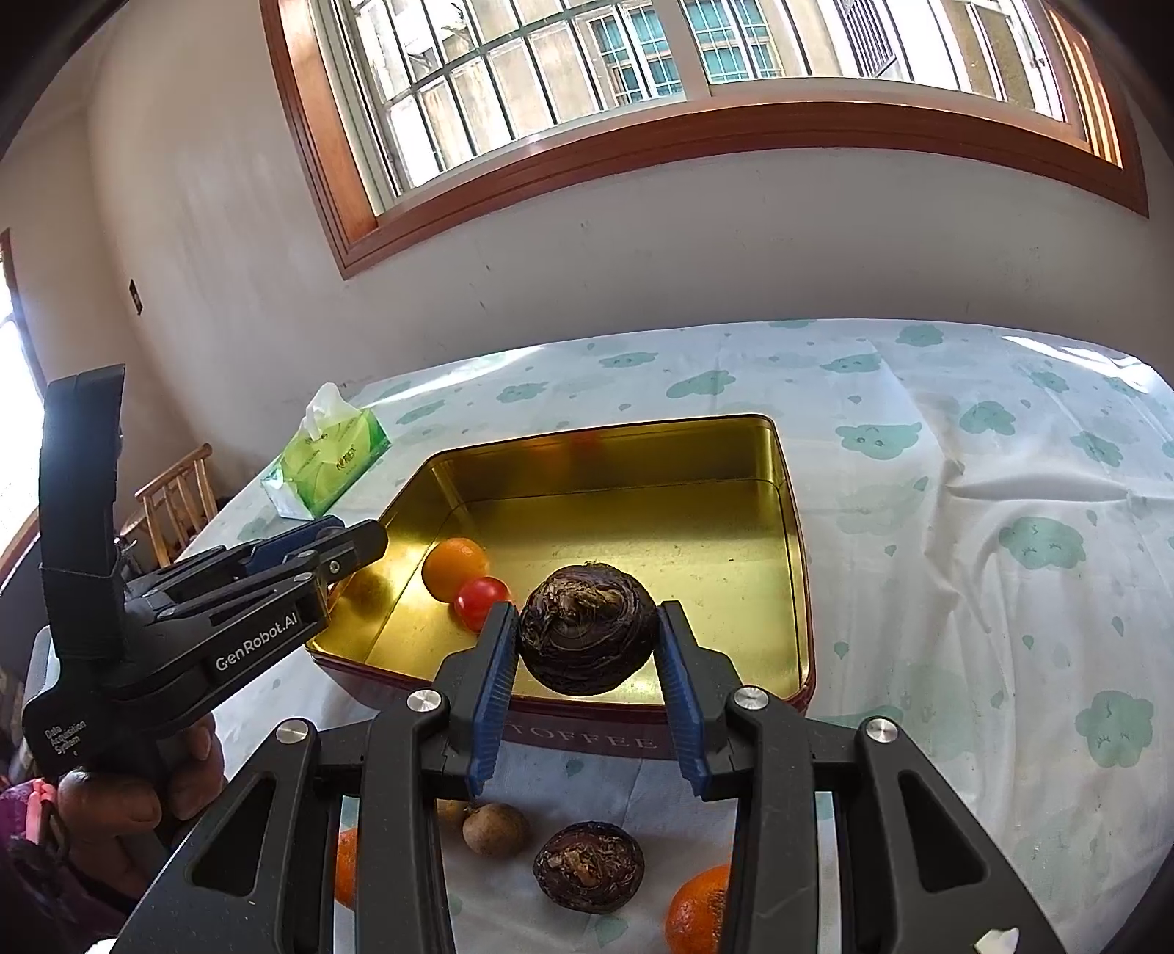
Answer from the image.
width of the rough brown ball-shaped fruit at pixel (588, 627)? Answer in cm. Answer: Approx. 3.6 cm
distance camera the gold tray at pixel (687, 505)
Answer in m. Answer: Approx. 0.274 m
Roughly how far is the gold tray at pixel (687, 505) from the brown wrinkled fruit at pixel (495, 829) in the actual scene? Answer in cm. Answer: Approx. 20.8 cm
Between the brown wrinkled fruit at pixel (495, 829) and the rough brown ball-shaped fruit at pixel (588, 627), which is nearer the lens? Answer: The rough brown ball-shaped fruit
